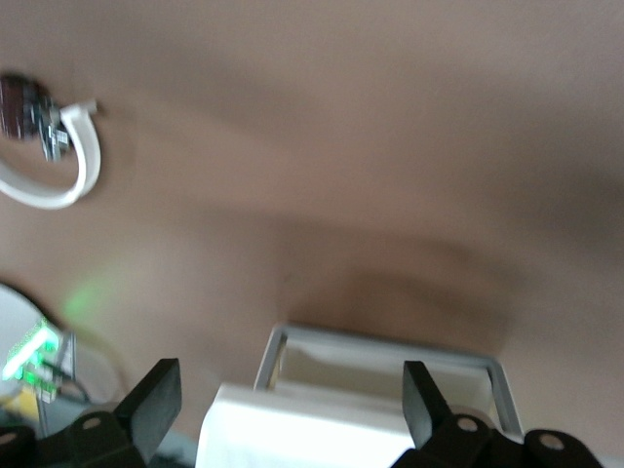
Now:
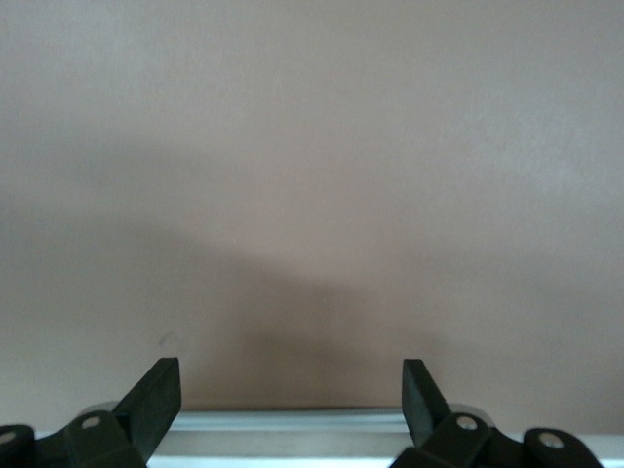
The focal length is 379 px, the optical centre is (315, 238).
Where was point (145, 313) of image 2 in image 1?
[276, 258]
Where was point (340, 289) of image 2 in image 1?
[442, 268]
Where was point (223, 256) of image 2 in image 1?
[349, 229]
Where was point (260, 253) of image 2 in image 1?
[381, 232]
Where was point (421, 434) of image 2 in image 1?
on the gripper
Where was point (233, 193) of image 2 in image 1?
[368, 182]
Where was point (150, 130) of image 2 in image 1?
[302, 118]
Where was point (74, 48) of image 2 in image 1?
[240, 33]
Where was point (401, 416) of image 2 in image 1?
[464, 360]
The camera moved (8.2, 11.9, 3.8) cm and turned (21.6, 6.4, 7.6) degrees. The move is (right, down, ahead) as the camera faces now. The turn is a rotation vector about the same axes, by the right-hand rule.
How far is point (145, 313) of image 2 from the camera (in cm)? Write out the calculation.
Same point in image 1: (276, 258)
Lens distortion: small
Without the rotation = (276, 258) rotated by (-21.6, -6.4, -7.6) degrees = (240, 422)
Parallax in y = 422 - 313 = 109 px
Pixels from centre = 422 - 238 = 184 px
Depth = (focal length * move down - pixels from centre * move ahead) / parallax = (379 * 11.9 - 184 * 3.8) / 109 = (4510.1 - 699.2) / 109 = 3810.9 / 109 = 35.0 cm
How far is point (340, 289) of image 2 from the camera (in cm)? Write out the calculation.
Same point in image 1: (442, 268)
Lens distortion: small
Without the rotation = (442, 268) rotated by (-21.6, -6.4, -7.6) degrees = (419, 403)
Parallax in y = 403 - 289 = 114 px
Pixels from centre = 403 - 238 = 165 px
Depth = (focal length * move down - pixels from centre * move ahead) / parallax = (379 * 11.9 - 165 * 3.8) / 114 = (4510.1 - 627) / 114 = 3883.1 / 114 = 34.1 cm
